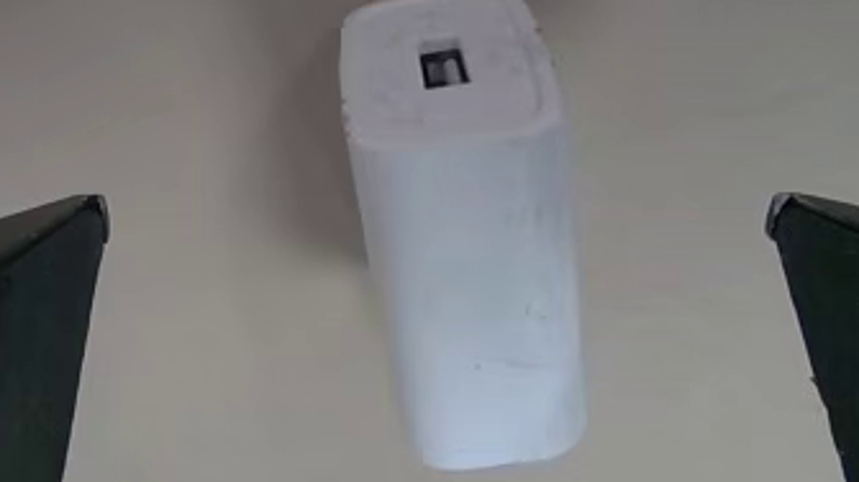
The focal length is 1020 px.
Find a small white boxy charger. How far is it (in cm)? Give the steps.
Location: (462, 219)
Endpoints: (366, 246), (573, 213)
Span in the image = √((573 − 366)² + (246 − 213)²) = 210 px
True span ≈ 2.1 cm
Distance from the camera = focal length × true span / span in the image = 1020 × 2.1 / 210 = 10.2 cm
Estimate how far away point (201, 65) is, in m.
0.123
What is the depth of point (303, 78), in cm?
12.5
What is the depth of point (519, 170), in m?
0.098
